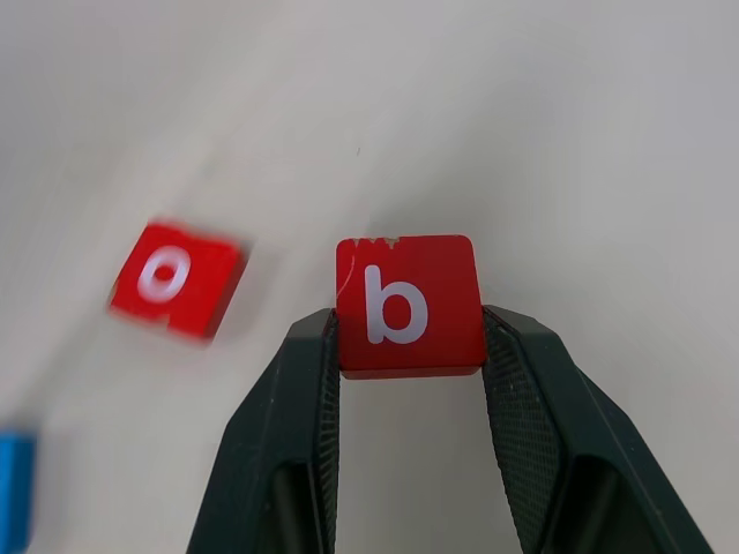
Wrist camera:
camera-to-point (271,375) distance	2.8 inches
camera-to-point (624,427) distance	2.5 inches
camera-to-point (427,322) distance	3.7 inches
